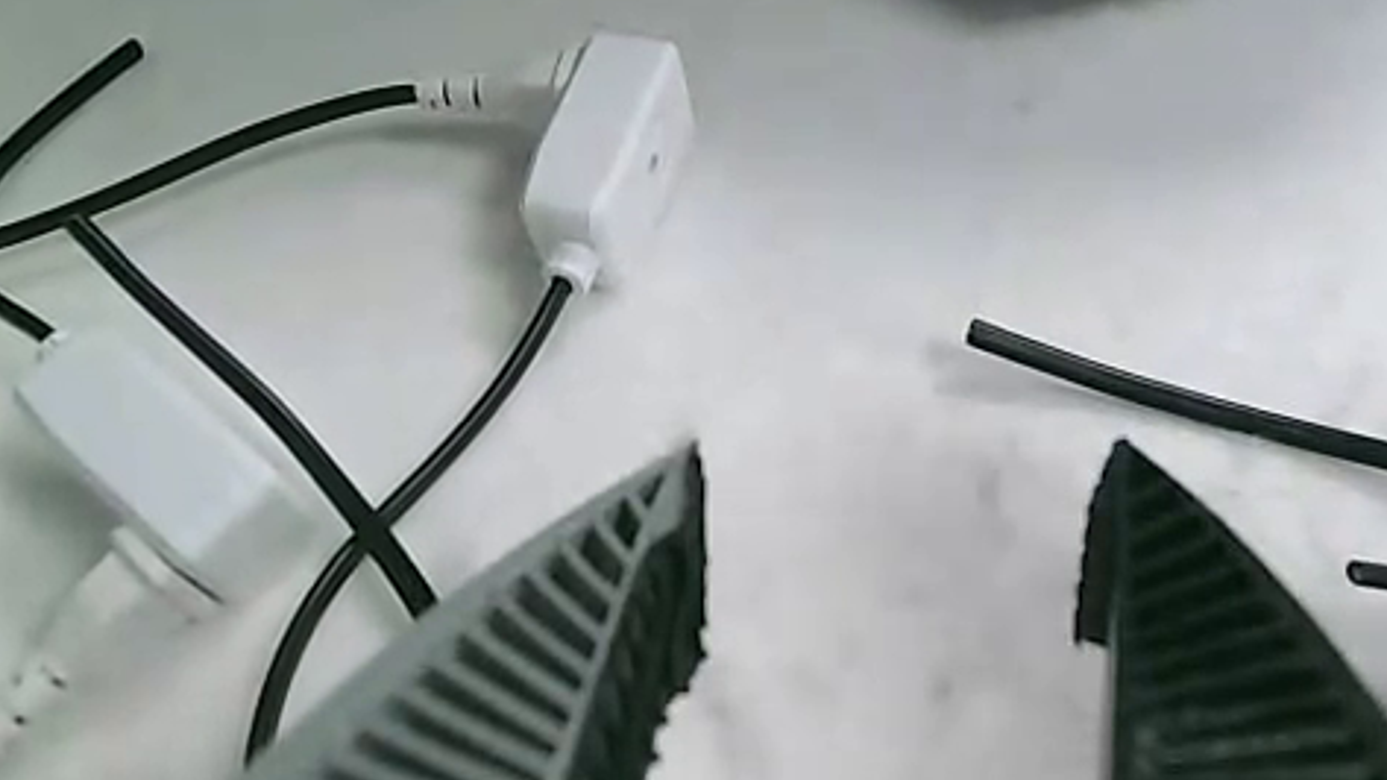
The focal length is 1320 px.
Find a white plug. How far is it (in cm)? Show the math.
Position in the image: (617, 145)
Edges: (562, 275), (659, 42)
Size in pixels = √((659 − 562)² + (275 − 42)²) = 252 px
Physical size ≈ 5.0 cm
Depth = focal length × physical size ÷ size in pixels = 1320 × 5.0 ÷ 252 = 26.2 cm
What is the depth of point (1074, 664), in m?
0.21
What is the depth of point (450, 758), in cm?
9.1
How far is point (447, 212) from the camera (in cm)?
27.7
